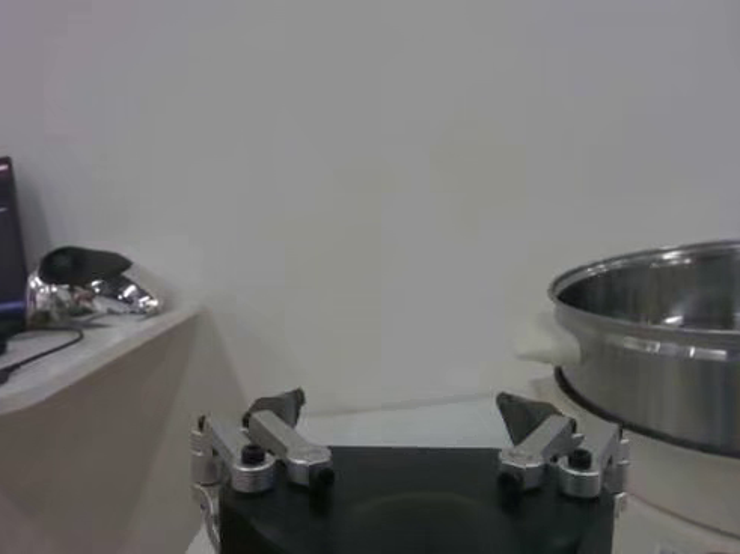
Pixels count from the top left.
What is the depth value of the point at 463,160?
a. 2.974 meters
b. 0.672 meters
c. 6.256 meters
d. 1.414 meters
b
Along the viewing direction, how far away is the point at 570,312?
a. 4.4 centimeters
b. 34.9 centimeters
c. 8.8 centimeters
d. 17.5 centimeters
b
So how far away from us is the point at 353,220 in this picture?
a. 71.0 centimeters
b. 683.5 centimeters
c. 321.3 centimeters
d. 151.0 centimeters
a
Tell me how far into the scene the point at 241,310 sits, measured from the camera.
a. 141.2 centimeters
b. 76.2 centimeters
b
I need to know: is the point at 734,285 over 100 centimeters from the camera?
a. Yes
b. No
b
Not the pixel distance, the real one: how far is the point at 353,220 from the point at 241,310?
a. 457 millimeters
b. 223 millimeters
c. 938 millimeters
b
